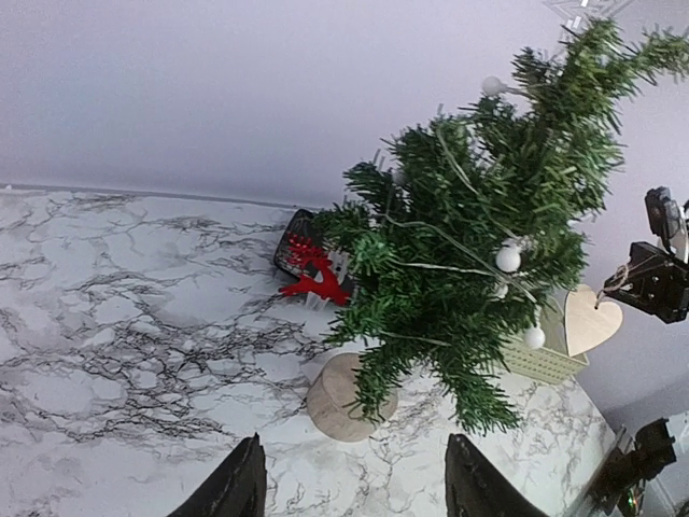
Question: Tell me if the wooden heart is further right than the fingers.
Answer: Yes.

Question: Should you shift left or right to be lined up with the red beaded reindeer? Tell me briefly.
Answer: Left, I think.

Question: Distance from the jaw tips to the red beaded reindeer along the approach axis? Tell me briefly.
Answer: Approx. 23 cm.

